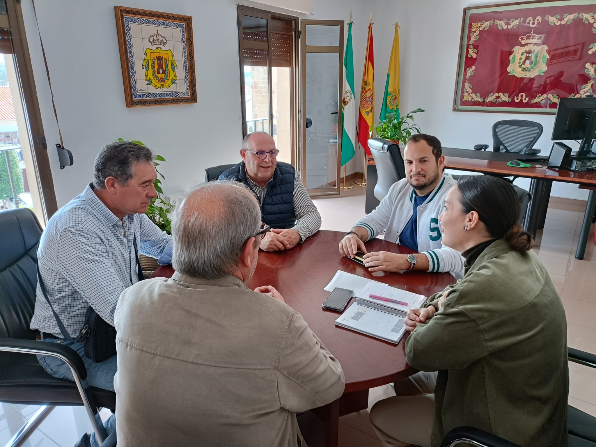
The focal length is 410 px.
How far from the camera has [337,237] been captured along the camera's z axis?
211 centimetres

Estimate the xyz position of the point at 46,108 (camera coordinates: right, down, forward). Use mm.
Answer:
(-1675, -766, 2725)

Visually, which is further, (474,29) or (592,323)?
(474,29)

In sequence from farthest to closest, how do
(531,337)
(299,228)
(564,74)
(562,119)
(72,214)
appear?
1. (564,74)
2. (562,119)
3. (299,228)
4. (72,214)
5. (531,337)

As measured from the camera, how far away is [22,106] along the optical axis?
8.64 ft

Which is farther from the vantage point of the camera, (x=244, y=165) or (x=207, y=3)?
(x=207, y=3)

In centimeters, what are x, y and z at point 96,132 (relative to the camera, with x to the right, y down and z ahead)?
(-152, -68, 307)

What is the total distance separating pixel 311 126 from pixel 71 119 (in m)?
3.14

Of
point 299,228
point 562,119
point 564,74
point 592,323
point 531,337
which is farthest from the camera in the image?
point 564,74

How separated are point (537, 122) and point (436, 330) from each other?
4516 millimetres

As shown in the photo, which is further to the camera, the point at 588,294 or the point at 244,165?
the point at 588,294

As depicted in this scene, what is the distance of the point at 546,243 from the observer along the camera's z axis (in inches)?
155

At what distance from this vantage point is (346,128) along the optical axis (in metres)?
5.70

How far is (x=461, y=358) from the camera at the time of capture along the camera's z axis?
1.04m

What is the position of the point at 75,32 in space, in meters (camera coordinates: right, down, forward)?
(-1.54, -1.33, 2.83)

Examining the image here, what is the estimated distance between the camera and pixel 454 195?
4.16 feet

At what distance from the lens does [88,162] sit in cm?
305

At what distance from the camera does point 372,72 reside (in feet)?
18.7

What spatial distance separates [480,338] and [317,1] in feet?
16.7

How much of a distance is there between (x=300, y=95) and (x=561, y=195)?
141 inches

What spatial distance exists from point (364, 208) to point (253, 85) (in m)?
1.94

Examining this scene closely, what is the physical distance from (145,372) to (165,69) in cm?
321

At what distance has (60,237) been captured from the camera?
137 centimetres
